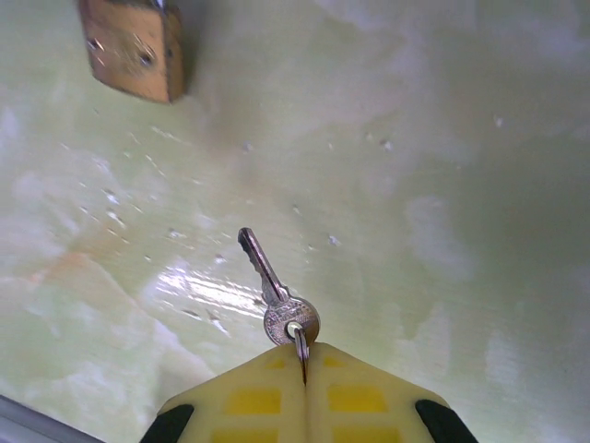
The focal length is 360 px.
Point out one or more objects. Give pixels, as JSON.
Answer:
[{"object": "key", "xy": [272, 287]}]

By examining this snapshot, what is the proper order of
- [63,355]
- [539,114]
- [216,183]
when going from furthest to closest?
[63,355]
[216,183]
[539,114]

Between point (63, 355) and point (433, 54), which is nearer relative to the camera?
point (433, 54)

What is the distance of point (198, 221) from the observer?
120 millimetres

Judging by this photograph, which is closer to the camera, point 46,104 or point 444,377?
point 444,377

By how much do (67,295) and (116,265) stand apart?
27mm

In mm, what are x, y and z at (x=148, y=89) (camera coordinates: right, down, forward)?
(-44, -39, 106)

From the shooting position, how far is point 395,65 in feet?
0.32

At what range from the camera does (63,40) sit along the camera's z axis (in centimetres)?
12.5

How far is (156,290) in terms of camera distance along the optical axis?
127 mm

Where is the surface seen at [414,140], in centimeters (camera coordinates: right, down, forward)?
(3.2, -2.3, 9.9)

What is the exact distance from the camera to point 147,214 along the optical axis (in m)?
0.12

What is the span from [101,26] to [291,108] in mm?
57

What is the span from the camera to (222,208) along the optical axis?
0.383 ft

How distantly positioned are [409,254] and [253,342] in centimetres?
5.9

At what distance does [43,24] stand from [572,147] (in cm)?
17.2

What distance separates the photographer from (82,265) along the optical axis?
134 millimetres

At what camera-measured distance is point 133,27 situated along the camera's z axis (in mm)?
95
